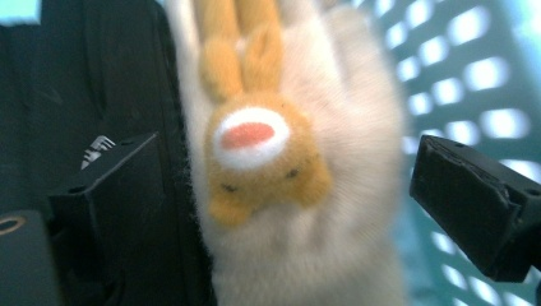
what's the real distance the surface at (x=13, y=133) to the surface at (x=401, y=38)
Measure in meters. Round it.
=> 0.15
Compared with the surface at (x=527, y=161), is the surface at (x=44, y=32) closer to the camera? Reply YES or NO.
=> NO
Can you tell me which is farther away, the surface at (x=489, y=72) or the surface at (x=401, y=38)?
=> surface at (x=401, y=38)
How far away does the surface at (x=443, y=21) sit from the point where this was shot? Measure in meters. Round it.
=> 0.09
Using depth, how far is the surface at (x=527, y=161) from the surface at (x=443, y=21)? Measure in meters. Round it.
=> 0.05
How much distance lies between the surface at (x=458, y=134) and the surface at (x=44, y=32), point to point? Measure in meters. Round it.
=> 0.16
